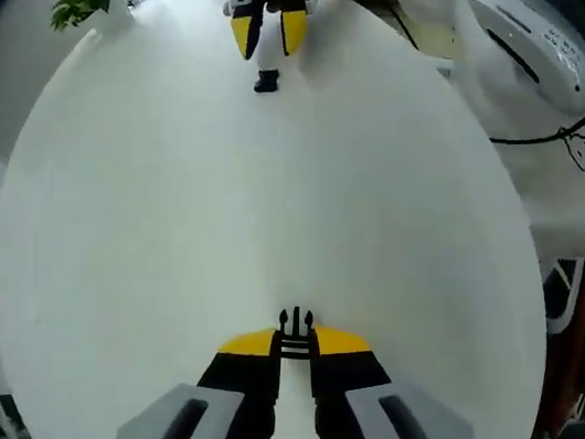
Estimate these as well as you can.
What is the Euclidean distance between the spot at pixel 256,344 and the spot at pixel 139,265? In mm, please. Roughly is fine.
129
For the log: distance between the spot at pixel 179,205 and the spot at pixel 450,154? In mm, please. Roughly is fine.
228
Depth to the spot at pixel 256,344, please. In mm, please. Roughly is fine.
91
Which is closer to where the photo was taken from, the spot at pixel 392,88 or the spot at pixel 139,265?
spot at pixel 139,265
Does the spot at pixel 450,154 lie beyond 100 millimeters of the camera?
Yes
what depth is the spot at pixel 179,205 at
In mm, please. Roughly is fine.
169
